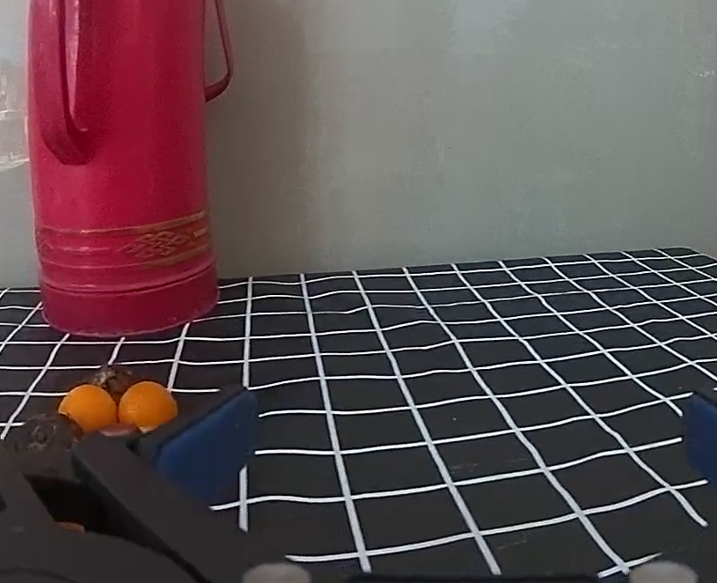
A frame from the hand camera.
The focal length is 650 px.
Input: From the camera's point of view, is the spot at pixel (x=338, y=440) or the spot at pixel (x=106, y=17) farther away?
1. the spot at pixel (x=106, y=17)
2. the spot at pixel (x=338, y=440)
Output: 1.
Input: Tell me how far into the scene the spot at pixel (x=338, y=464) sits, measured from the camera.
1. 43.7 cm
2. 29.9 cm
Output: 2.
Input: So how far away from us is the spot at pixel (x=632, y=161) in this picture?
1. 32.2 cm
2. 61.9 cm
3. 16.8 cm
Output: 2.
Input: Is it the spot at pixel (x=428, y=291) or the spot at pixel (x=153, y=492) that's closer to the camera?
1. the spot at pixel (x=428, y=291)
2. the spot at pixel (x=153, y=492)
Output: 2.
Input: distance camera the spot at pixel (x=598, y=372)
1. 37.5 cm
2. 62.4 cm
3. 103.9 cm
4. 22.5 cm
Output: 1.
